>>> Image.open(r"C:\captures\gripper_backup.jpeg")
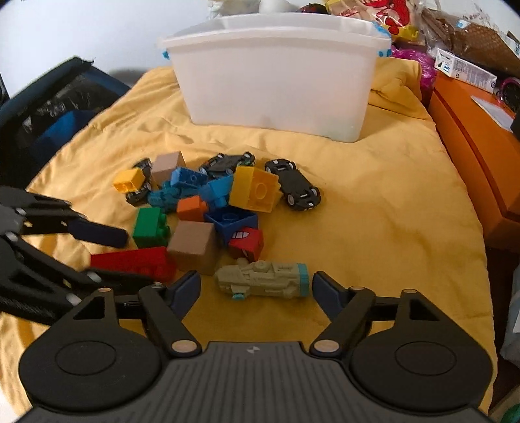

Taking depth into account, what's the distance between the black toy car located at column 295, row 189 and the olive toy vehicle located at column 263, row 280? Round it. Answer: Approx. 4 in.
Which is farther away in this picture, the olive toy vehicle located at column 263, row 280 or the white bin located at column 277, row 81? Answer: The white bin.
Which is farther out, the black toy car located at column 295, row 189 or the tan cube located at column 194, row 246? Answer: The black toy car.
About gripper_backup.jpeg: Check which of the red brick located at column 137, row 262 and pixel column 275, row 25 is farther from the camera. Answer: Pixel column 275, row 25.
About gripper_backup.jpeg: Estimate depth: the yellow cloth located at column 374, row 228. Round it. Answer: Approx. 8 in.
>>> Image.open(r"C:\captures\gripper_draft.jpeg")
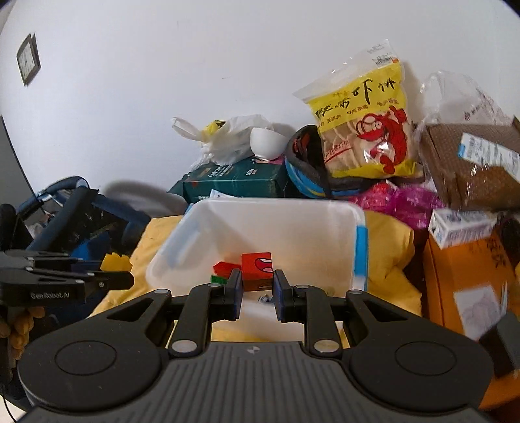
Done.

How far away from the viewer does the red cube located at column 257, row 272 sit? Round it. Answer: Approx. 5 in.
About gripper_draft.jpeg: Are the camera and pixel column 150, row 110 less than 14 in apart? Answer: No.
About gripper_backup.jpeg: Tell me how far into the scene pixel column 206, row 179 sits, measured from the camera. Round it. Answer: Approx. 9 in.
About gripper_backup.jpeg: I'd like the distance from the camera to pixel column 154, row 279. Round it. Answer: Approx. 6 in.
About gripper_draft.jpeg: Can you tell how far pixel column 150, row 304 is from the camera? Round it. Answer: Approx. 3 in.
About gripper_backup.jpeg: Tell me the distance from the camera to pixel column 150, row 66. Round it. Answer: Approx. 32 in.
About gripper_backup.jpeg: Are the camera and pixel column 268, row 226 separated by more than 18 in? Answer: No.
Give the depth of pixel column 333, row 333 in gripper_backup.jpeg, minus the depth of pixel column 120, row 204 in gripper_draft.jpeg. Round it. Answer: -29 in.
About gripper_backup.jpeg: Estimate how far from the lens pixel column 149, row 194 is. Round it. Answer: Approx. 9 in.
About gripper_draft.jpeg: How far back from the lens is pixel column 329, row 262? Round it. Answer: Approx. 16 in.
